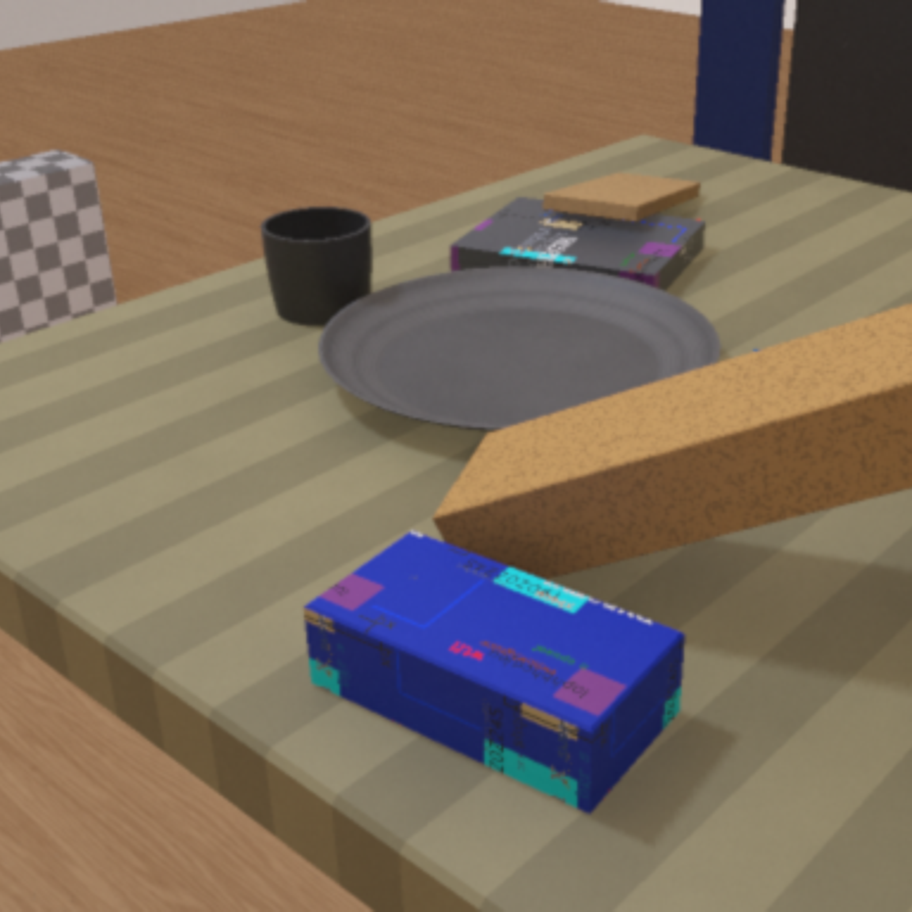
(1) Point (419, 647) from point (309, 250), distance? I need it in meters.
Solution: 0.260
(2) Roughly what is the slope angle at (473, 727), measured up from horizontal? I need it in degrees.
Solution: 90
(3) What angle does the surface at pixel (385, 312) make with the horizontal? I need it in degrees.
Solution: 26
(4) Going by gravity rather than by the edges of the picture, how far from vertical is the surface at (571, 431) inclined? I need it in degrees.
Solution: 65
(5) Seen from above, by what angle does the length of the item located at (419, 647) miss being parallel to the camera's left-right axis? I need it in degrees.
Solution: 37
